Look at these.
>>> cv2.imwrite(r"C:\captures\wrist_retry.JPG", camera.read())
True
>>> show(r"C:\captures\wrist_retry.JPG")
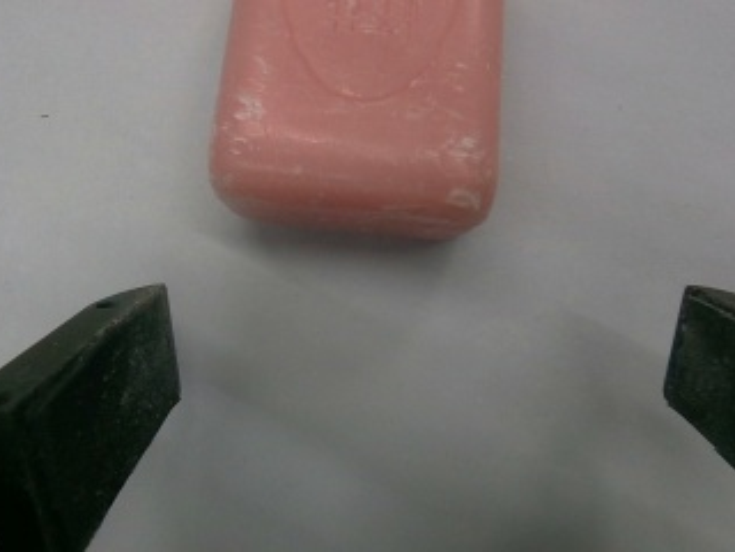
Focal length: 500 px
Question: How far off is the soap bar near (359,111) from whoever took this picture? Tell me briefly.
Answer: 8.5 cm from the camera.

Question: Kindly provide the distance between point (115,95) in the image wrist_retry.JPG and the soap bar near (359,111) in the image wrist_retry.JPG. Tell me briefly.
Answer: They're about 6.6 cm apart.

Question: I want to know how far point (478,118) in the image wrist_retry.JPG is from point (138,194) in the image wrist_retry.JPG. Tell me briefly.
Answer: Looks like 7.5 cm.

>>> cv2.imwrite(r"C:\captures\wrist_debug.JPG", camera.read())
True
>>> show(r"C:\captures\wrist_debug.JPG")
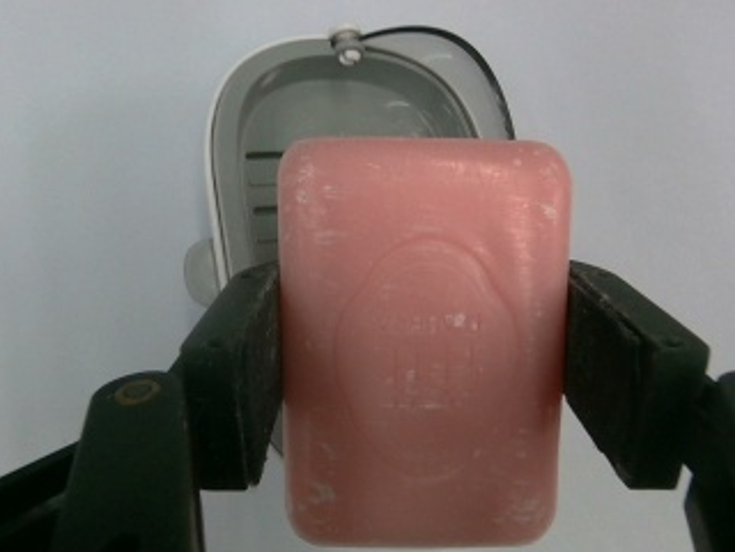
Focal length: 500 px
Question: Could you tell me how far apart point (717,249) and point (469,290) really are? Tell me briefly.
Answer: ~17.3 cm

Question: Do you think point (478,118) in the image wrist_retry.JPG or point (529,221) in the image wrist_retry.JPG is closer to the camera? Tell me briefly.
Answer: Point (478,118) in the image wrist_retry.JPG.

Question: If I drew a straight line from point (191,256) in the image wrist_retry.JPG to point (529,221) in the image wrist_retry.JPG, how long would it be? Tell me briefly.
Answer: ~7.5 cm

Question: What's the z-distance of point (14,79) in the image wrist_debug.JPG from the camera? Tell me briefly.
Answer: I'd say 18.5 cm.

